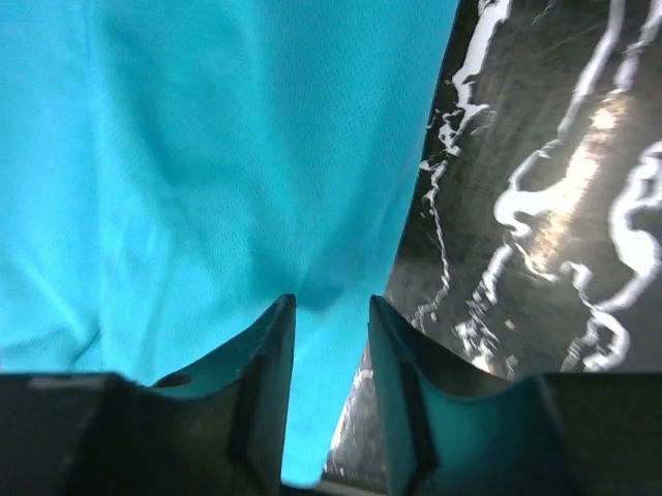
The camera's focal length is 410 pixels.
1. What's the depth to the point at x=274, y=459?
~11.4 cm
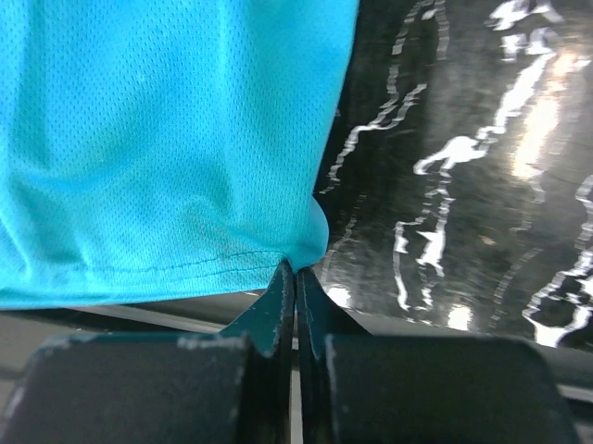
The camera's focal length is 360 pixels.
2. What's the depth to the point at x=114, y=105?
~11.7 cm
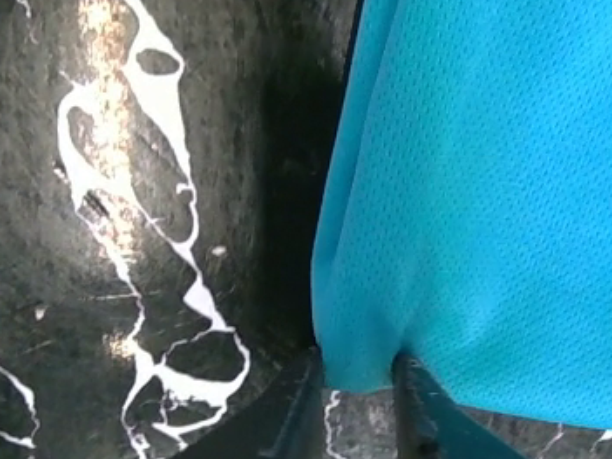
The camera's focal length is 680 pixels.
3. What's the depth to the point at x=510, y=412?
~14.3 cm
